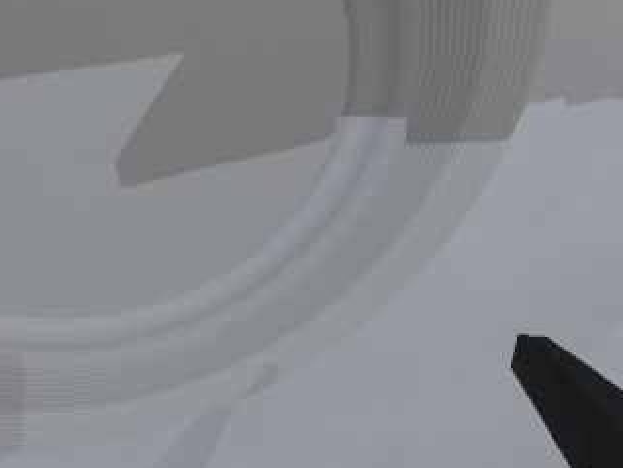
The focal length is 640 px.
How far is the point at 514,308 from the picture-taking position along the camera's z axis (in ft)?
0.873

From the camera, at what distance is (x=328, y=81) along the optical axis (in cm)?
15.7

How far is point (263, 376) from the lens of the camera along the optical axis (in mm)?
205

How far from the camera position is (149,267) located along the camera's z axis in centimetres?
17.3

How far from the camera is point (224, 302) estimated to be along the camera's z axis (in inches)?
7.40

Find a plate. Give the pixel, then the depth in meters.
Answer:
[53, 51], 0.125 meters

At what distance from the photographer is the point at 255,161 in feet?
0.539

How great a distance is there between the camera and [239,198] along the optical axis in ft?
0.558

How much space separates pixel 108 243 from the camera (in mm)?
162
